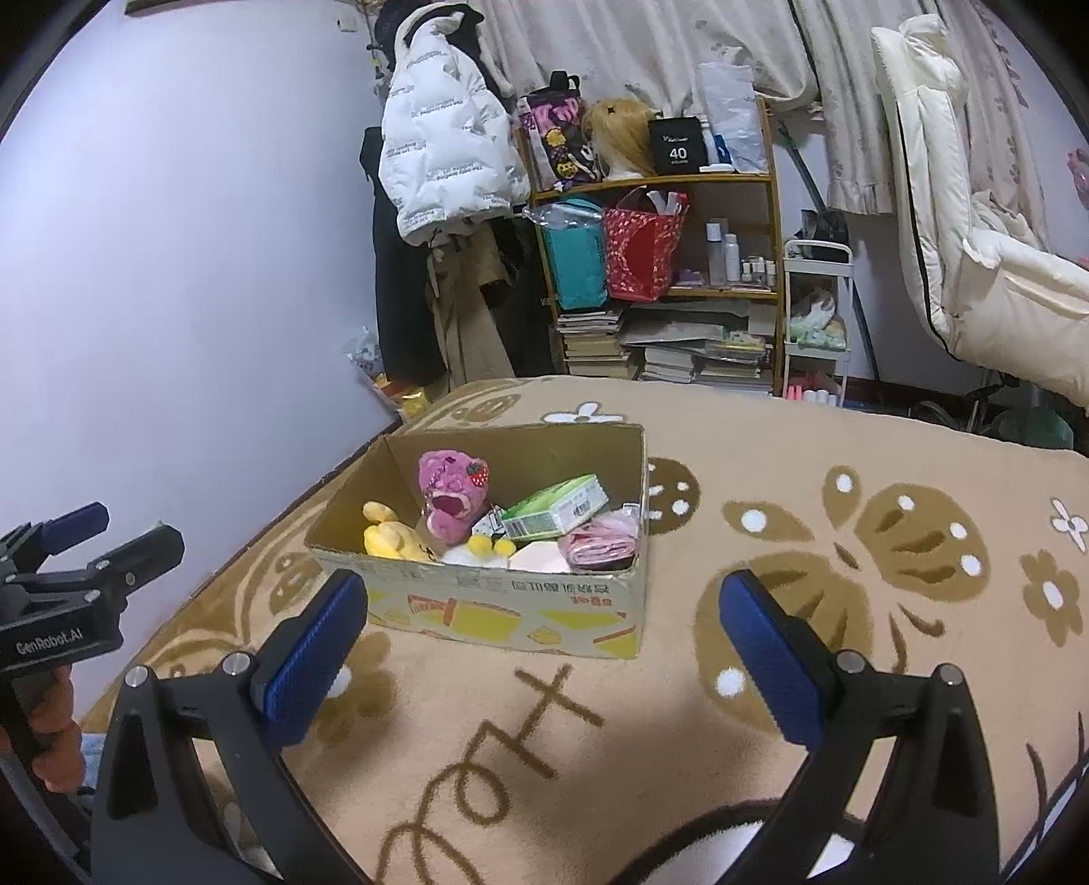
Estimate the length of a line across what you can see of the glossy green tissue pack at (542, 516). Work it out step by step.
Actual size ≈ 9.1 cm
Edge pixels: (505, 533), (604, 489)
Size in the image = √((604 − 505)² + (533 − 489)²) = 108 px
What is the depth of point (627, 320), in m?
1.251
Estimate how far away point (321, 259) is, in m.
1.125
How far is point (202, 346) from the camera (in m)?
0.869
